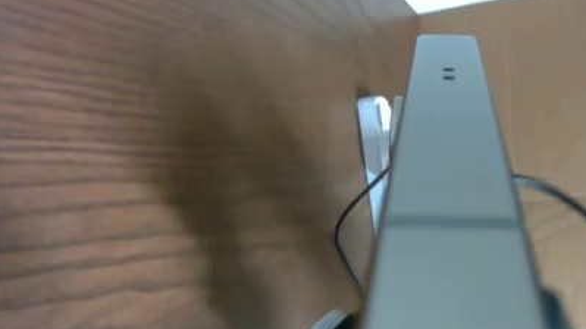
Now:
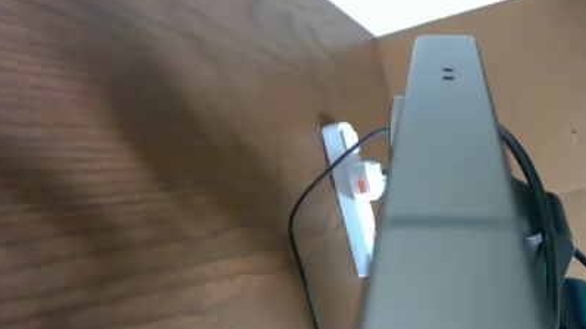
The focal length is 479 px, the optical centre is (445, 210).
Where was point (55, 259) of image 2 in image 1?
[62, 209]
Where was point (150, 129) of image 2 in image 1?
[181, 77]
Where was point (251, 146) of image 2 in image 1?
[285, 109]
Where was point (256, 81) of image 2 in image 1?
[296, 41]
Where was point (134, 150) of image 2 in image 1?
[162, 97]
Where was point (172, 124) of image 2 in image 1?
[206, 74]
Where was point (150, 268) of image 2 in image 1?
[167, 230]
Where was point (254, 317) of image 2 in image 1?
[272, 295]
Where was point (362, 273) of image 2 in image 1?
hidden
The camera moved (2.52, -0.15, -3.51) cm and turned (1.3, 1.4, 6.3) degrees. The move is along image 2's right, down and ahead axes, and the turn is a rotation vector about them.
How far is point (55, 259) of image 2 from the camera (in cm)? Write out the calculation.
In image 1: (62, 209)
Lens distortion: too large to triangulate
Depth ≈ 23.9 cm
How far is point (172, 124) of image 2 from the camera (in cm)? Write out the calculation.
In image 1: (206, 74)
Lens distortion: small
With the camera's turn undone = (206, 74) rotated by (-1.3, -1.4, -6.3) degrees = (180, 112)
Shift in y = 112 - 124 = -12 px
Pixels from centre = 112 - 210 = -98 px
Depth = (focal length * move down - pixels from centre * move ahead) / shift = (479 * (-0.15) - (-98) * (-3.51)) / (-12) = (-71.85 - 343.98) / (-12) = -415.83 / (-12) = 34.7 cm
